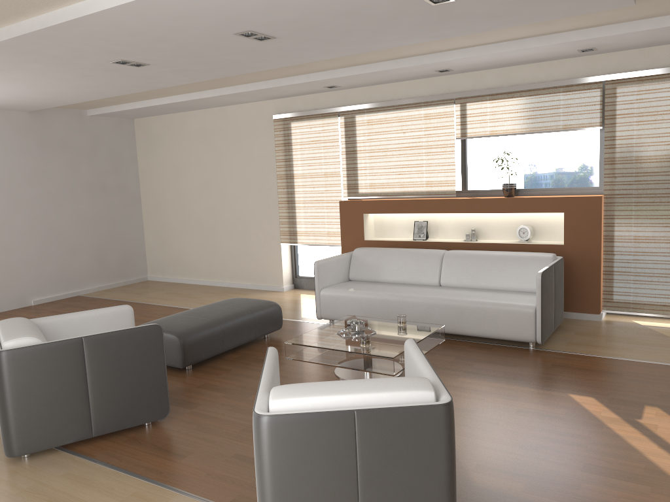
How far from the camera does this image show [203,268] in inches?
335

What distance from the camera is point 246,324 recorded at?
16.9 ft

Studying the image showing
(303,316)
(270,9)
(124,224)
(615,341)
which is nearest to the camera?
(270,9)

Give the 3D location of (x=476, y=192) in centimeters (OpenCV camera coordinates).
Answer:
(155, -65, 640)

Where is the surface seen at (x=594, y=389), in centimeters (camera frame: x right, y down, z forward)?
(175, 93, 391)

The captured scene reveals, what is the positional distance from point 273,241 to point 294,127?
153cm

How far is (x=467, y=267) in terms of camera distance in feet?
18.4

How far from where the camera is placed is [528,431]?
3337 millimetres

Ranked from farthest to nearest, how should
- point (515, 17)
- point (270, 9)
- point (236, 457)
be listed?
point (515, 17)
point (270, 9)
point (236, 457)

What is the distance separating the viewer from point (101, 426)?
11.2ft

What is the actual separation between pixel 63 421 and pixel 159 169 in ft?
19.6

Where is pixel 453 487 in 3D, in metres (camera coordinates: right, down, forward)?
(0.45, 0.89, 2.18)

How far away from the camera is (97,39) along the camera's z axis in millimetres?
3983

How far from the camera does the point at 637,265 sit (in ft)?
17.8

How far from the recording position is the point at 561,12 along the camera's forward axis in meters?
3.84

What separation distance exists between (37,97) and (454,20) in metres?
4.77

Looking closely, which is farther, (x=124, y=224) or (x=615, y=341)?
(x=124, y=224)

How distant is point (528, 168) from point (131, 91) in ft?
14.2

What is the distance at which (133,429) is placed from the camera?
362 cm

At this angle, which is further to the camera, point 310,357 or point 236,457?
point 310,357

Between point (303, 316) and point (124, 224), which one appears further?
point (124, 224)

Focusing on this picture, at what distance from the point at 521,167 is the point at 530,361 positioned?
243 centimetres

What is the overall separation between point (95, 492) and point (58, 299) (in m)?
5.68
